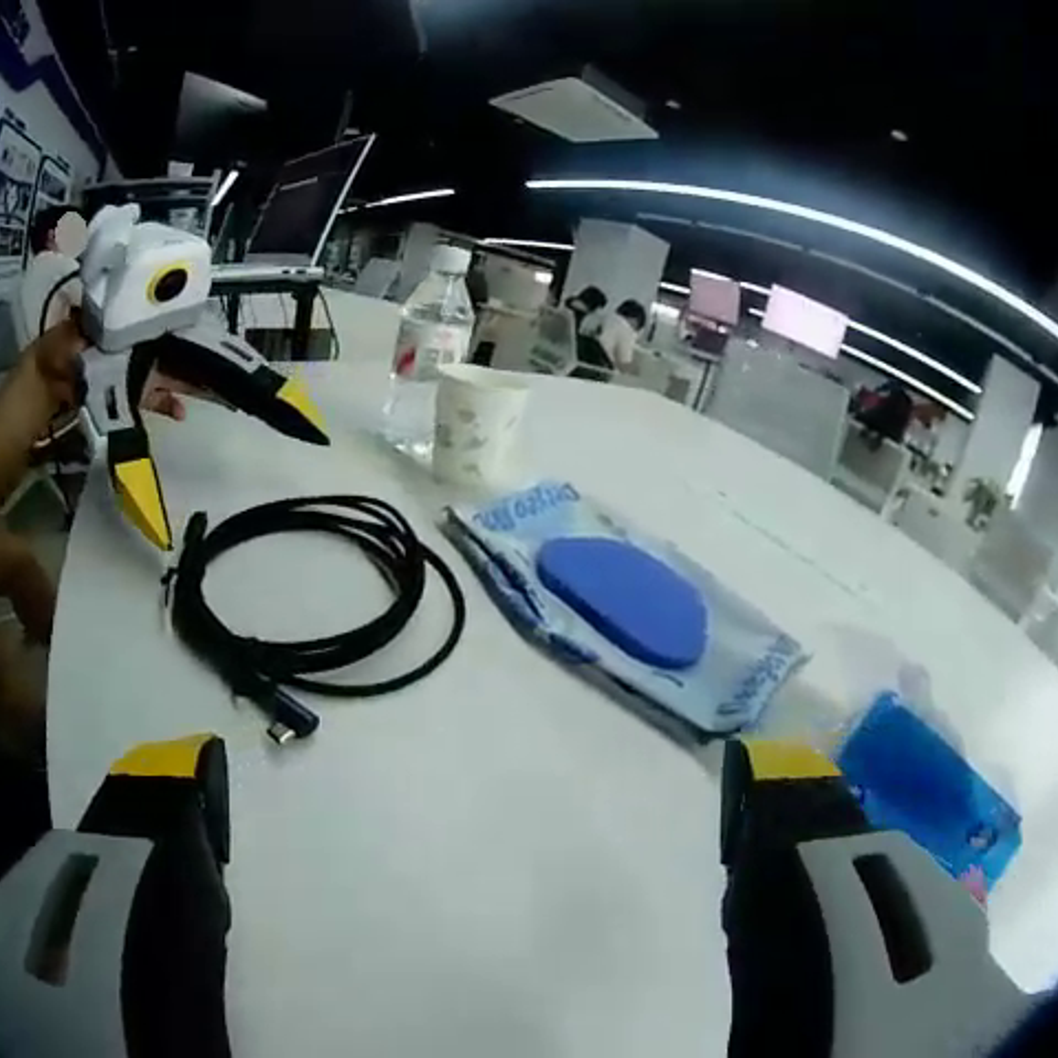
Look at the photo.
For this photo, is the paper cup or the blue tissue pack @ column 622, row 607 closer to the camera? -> The blue tissue pack.
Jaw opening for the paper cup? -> Approximately 6.1 centimetres.
